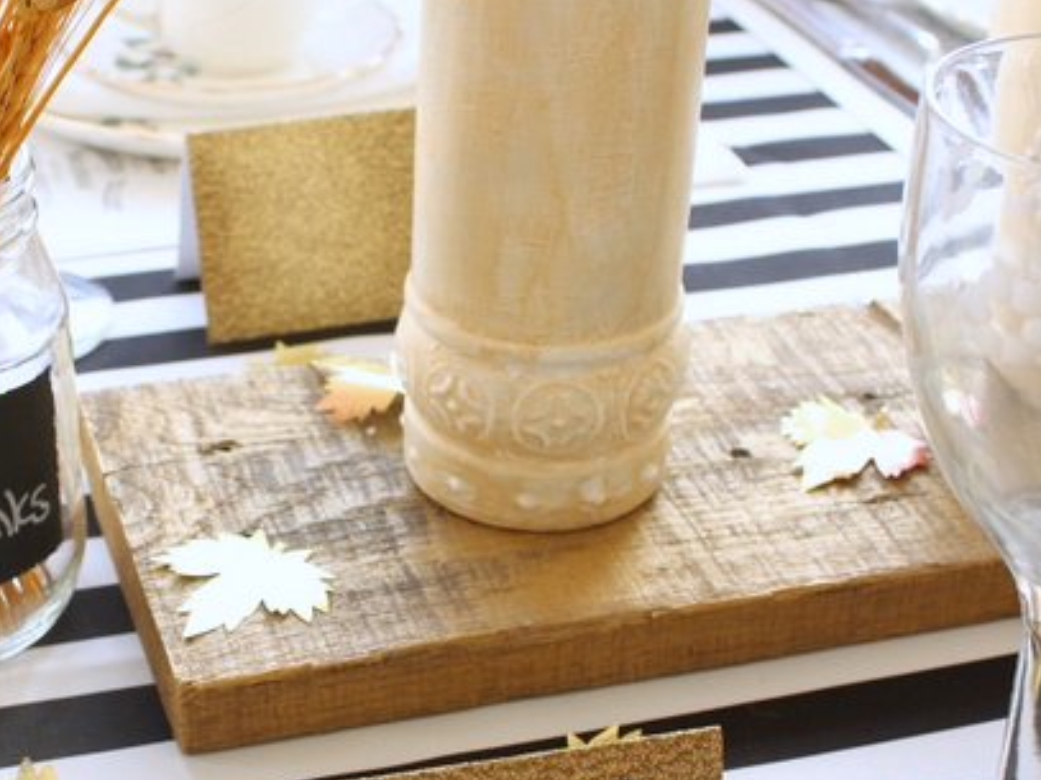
(1) The white saucer seen at (182, 101) is how far from the camera?
Solution: Close to 104.2cm.
(2) Before I go further, how long is the white saucer seen at (182, 101)?
Solution: I'd put the white saucer seen at (182, 101) at 13.4cm.
